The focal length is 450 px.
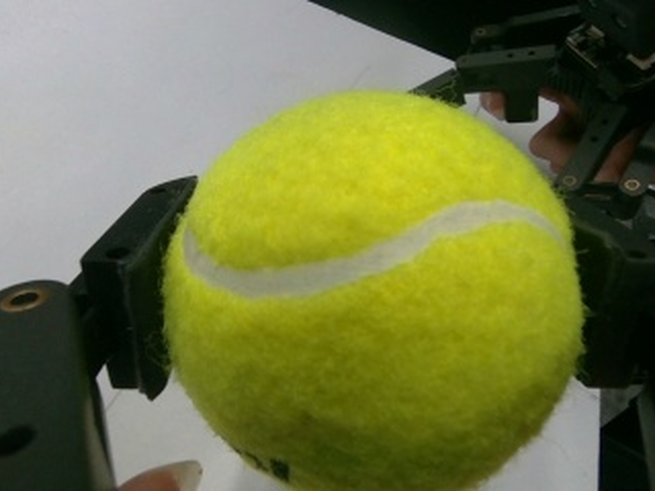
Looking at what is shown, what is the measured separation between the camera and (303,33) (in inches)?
14.32

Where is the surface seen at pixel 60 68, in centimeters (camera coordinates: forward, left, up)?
(27.9, 17.0, 11.3)

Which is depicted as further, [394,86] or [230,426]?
[394,86]

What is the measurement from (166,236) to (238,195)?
0.094 feet

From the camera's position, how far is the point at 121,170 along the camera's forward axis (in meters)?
0.242

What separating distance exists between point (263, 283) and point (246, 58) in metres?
0.307

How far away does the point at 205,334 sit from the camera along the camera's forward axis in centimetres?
6.5

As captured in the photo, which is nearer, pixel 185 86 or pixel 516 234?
pixel 516 234

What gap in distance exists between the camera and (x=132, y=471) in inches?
6.40

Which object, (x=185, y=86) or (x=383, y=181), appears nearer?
(x=383, y=181)

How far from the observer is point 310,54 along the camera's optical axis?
348 mm

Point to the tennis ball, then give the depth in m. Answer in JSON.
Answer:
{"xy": [371, 297], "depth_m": 0.056}

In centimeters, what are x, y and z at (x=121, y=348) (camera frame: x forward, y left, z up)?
(8.0, 3.7, -1.9)

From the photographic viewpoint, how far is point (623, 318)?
78mm

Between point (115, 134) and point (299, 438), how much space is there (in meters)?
0.246

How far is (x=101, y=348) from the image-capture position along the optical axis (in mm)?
77

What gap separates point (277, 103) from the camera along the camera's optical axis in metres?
0.304

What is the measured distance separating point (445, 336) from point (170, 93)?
28.1 centimetres
